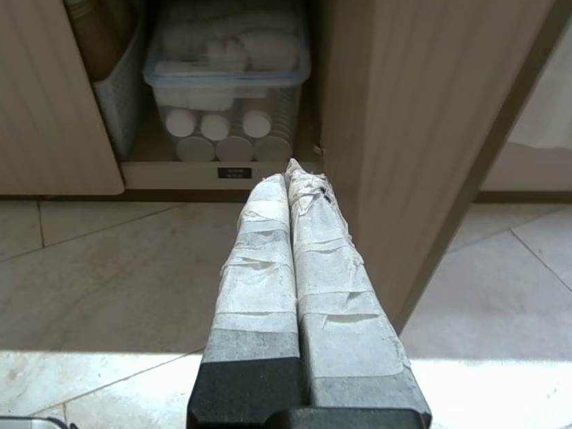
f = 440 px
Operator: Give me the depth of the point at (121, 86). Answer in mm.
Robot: The camera is 837 millimetres from the point at (121, 86).
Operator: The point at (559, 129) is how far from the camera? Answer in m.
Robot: Around 0.809 metres.
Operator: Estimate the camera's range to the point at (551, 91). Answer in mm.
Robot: I'd estimate 744 millimetres.
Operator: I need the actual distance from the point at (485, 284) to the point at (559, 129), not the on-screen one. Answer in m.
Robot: It's about 0.305 metres.
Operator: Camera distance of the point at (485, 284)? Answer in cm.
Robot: About 86.5 centimetres.
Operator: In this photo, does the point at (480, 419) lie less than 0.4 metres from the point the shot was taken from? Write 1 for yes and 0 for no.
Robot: 0
